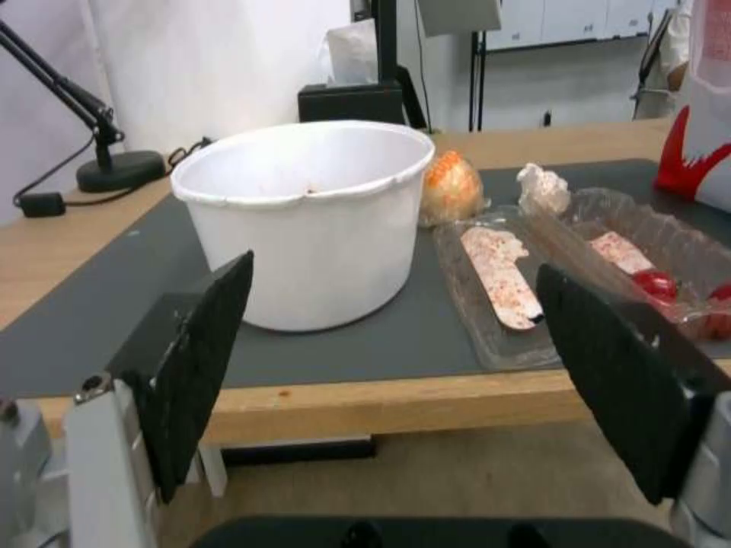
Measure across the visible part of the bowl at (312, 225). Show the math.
Actual span ≈ 17.1 cm
Opposite edges: (198, 236), (417, 216)
Apparent span = sqrt((417 - 198)^2 + (236 - 216)^2) = 220 px
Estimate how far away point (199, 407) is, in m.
0.09
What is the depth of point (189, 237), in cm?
44.9
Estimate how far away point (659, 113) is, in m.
1.83
